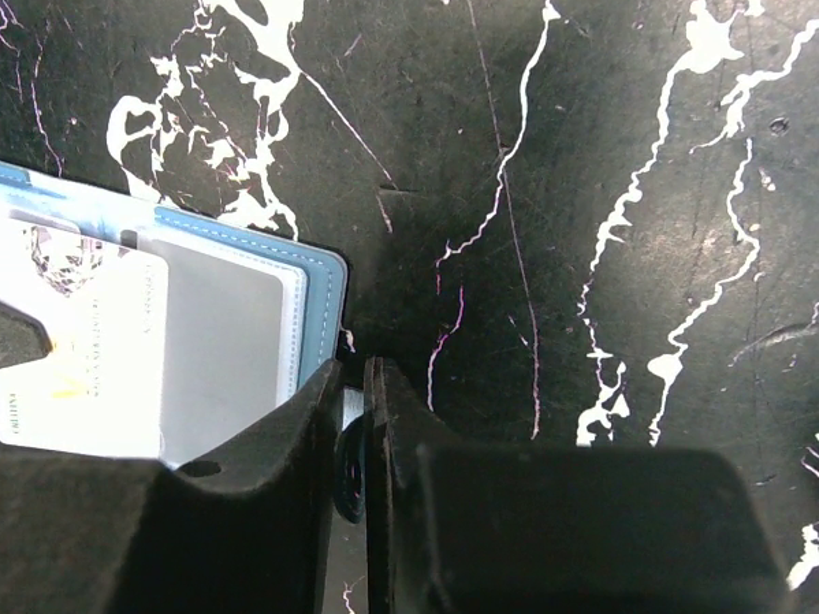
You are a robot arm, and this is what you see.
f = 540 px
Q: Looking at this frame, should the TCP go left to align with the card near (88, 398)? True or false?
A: true
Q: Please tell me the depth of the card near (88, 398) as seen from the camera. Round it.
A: 18 cm
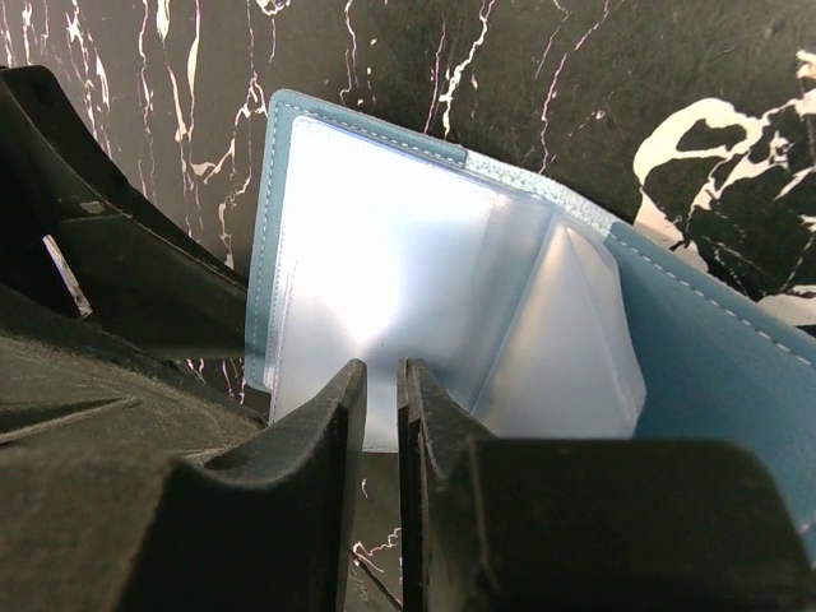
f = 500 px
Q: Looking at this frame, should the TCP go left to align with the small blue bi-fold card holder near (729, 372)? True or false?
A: false
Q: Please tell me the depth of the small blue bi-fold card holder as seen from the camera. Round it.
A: 10 cm
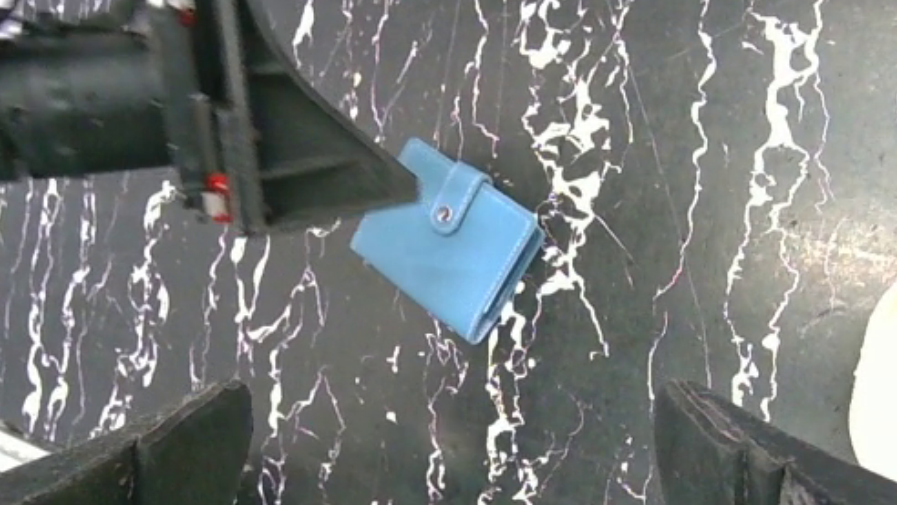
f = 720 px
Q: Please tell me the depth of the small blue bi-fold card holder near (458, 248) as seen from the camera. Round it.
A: 39 cm
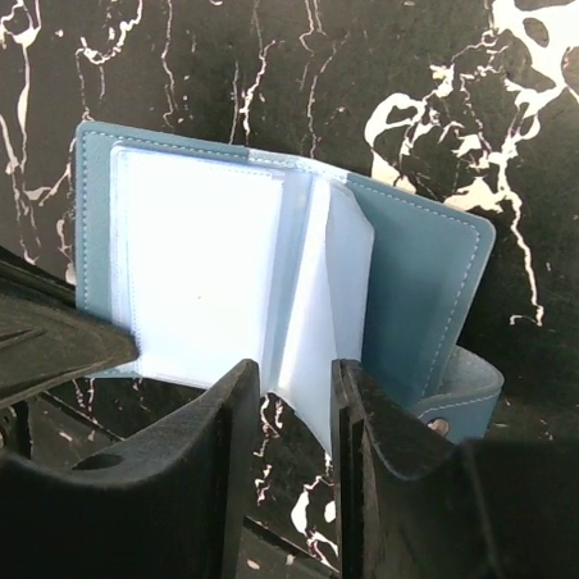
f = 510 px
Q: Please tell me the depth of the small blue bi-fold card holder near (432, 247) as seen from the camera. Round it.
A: 16 cm
